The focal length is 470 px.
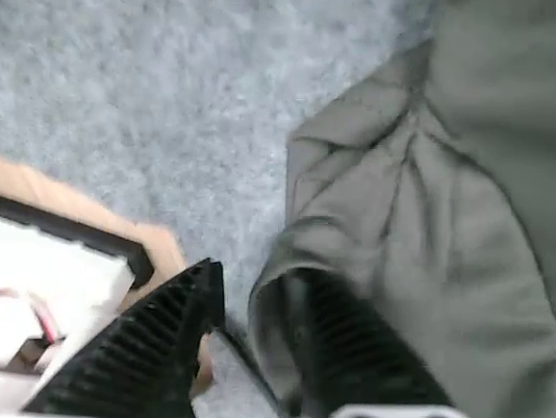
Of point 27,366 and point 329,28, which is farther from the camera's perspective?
point 27,366

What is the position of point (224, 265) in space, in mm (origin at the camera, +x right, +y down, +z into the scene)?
(-17, 18, 153)

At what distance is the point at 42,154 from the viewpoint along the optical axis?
5.23 inches

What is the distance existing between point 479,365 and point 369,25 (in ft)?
0.344

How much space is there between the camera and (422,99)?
11.2 cm

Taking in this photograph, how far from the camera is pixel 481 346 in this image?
0.143 meters

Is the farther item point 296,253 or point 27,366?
point 27,366

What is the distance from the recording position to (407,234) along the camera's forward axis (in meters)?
0.127

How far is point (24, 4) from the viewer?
10.8 cm

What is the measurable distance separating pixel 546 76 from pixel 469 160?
0.98 inches

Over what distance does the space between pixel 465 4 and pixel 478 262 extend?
65mm

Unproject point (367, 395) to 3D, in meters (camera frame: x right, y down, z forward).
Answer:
(0.016, 0.033, 0.084)

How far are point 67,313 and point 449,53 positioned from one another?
0.130 meters

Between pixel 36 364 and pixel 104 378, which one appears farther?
pixel 36 364

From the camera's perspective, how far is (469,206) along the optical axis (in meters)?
0.123

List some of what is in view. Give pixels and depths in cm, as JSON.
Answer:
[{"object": "shirt", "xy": [418, 226], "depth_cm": 12.6}]

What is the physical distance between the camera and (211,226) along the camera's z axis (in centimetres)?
14.4

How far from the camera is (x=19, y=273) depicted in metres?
0.144
